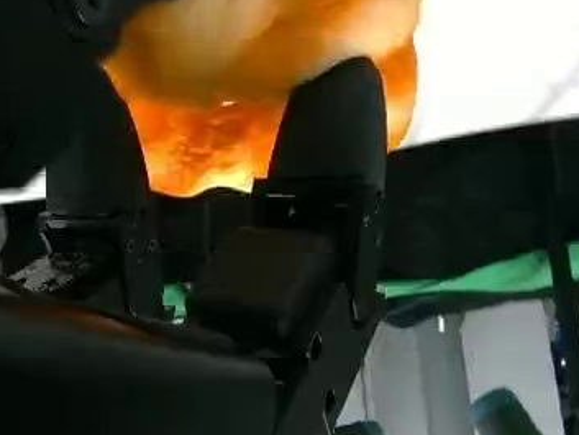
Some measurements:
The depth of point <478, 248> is 83.4 cm.
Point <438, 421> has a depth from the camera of 156.5 cm.
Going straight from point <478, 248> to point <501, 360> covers 102.1 cm.
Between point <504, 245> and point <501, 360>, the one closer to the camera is point <504, 245>.
